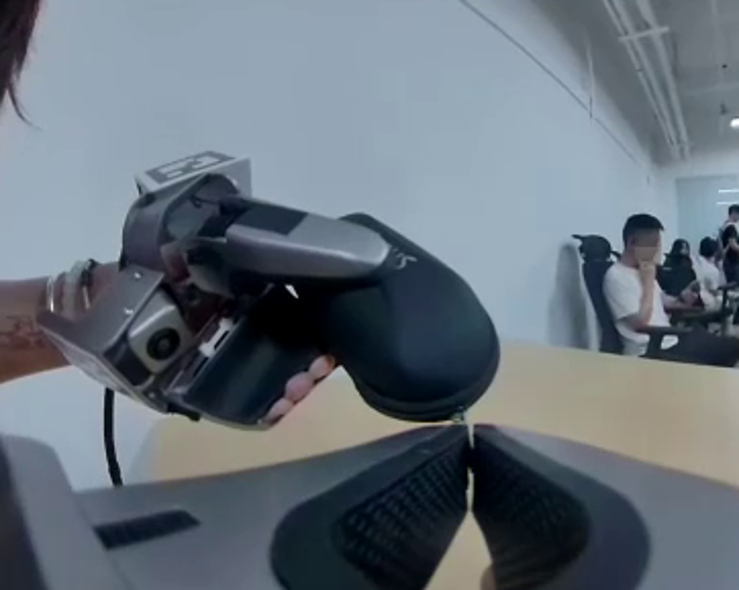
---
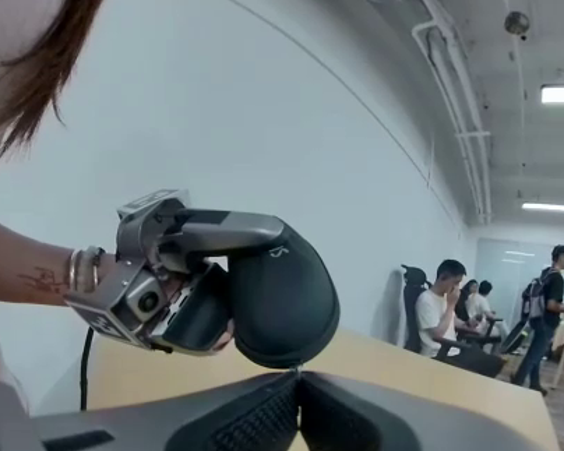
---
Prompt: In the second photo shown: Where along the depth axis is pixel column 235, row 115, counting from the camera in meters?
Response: Around 0.803 m

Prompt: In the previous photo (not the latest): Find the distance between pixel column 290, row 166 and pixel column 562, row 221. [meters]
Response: Around 1.387 m

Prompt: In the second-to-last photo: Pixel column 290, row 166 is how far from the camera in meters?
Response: Around 0.740 m

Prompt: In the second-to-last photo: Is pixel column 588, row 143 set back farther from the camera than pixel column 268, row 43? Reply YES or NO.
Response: YES

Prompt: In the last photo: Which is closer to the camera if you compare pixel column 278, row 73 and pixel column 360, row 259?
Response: Pixel column 278, row 73

